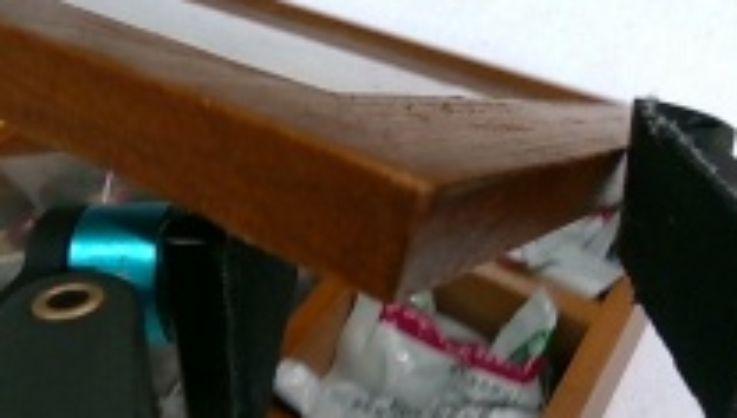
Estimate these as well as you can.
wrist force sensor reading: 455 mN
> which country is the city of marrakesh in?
morocco
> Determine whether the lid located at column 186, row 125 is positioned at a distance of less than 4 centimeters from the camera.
nope
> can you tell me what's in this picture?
a brown wooden lid with a clear or pale panel is raised over a wooden box holding white packets with pink bands, with black gripper parts at the sides.
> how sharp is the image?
a bit blurry and low-res
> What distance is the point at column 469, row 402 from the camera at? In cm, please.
~17.1 centimeters
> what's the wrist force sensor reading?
455 mN
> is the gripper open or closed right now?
it looks open, with its black fingers apart.
